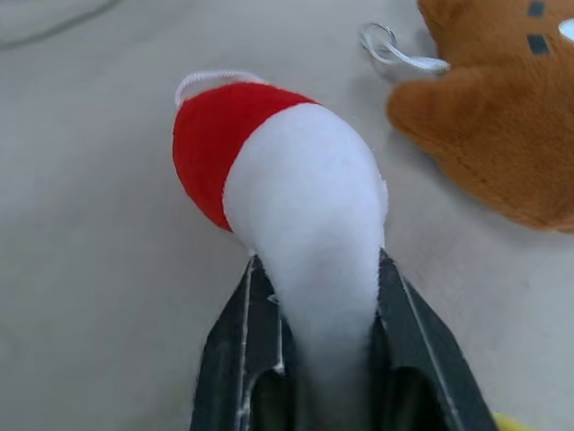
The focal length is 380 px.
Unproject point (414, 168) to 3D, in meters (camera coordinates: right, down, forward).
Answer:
(0.047, -0.017, 0.141)

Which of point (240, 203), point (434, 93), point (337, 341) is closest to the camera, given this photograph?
point (337, 341)

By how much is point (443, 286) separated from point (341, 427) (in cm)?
6.8

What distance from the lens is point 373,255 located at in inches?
2.75

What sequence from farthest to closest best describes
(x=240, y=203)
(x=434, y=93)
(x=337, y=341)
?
(x=434, y=93)
(x=240, y=203)
(x=337, y=341)

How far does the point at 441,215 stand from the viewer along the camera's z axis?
0.132 meters

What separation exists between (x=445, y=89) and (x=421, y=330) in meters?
0.101

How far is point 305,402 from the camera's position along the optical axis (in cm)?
6.4

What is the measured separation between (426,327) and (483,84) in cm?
10.1

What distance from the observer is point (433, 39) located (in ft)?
0.603

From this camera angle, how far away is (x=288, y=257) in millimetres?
65

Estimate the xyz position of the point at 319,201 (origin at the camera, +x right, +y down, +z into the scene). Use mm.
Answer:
(6, -3, 66)

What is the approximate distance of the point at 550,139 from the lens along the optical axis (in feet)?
0.386

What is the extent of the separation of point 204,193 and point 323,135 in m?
0.039

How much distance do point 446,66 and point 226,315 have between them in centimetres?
14.0

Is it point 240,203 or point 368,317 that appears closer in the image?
point 368,317

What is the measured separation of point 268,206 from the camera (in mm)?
73

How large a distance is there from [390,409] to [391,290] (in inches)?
0.76

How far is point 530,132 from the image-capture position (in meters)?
0.120

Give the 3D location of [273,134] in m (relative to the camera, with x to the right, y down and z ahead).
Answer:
(-0.003, -0.017, 0.082)

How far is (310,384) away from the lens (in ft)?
0.210

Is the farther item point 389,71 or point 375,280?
point 389,71

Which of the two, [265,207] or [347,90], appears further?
[347,90]
